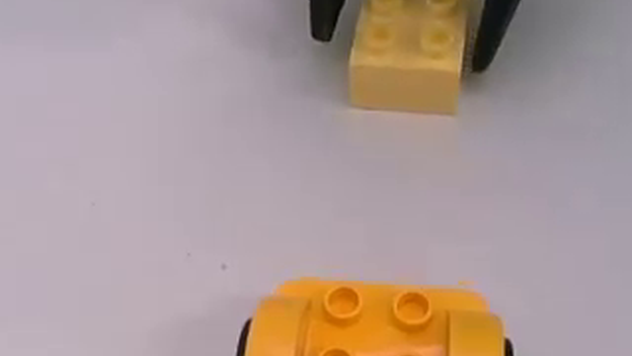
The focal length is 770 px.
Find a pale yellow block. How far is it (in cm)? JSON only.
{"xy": [405, 66], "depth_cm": 22.0}
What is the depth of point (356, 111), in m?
0.238
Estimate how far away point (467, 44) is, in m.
0.242
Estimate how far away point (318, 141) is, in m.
0.234
